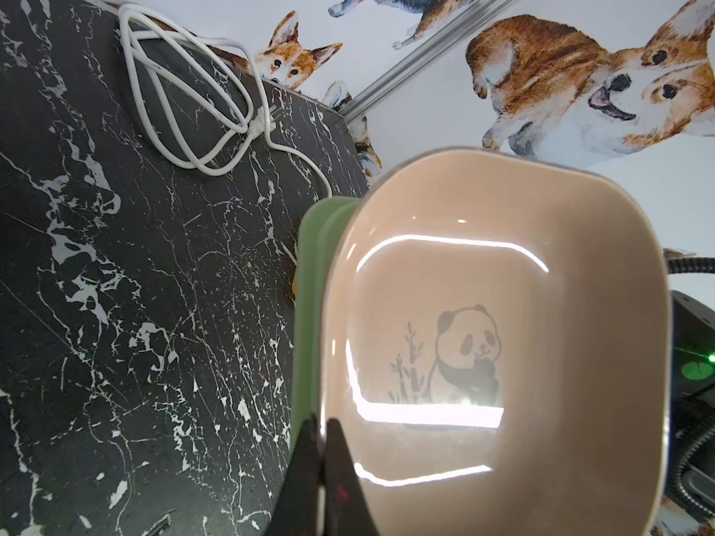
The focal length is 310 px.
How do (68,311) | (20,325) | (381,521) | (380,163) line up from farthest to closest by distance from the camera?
1. (380,163)
2. (68,311)
3. (20,325)
4. (381,521)

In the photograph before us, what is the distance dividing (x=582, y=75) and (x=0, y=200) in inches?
31.89

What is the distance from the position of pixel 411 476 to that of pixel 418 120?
0.715m

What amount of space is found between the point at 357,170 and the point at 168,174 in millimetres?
472

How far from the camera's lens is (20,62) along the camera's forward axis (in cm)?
21.2

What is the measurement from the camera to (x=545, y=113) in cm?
62.7

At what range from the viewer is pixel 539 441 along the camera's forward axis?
168 mm

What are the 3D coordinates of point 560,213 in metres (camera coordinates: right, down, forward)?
(0.088, -0.023, 0.147)

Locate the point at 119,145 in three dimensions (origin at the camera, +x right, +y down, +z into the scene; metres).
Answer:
(-0.222, -0.107, 0.261)

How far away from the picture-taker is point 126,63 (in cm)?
27.7

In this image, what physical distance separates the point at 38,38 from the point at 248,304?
0.937 feet

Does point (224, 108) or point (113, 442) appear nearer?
point (113, 442)

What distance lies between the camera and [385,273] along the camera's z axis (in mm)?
140

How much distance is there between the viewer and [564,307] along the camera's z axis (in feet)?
0.553

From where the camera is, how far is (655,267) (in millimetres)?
145

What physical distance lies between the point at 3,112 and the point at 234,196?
0.202 meters

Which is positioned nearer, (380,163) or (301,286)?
(301,286)

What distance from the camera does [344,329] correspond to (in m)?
0.131

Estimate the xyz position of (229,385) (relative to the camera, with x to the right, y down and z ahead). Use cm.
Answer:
(-12.6, 10.6, 28.9)

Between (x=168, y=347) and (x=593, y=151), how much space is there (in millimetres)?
732

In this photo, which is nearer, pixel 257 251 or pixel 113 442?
pixel 113 442

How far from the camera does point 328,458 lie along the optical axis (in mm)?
77

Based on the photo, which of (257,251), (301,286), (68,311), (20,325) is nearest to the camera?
(301,286)
